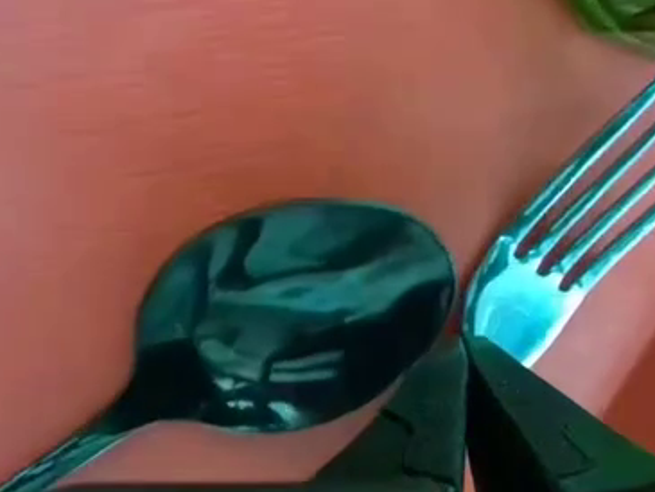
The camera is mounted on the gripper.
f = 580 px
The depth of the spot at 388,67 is 0.105 meters.
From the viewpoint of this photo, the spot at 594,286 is 0.119 meters away.
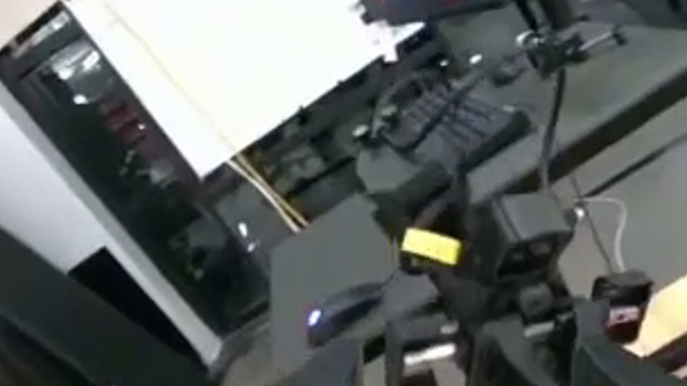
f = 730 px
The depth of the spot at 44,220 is 3.457 meters.
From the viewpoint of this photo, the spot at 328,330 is 1.057 meters away.
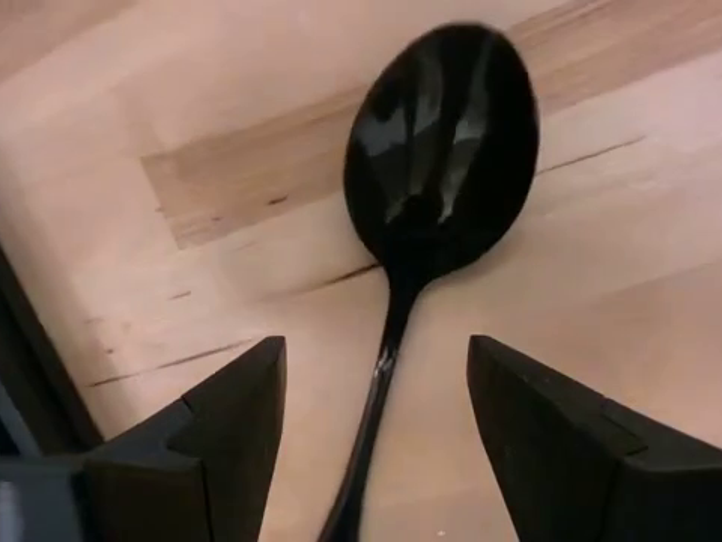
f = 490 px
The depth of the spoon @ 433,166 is 0.096 meters.
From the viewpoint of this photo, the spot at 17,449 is 0.128 meters away.
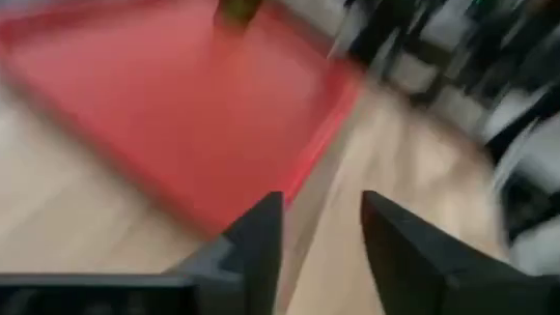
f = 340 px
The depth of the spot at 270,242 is 0.075 meters.
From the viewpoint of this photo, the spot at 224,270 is 0.059 meters away.
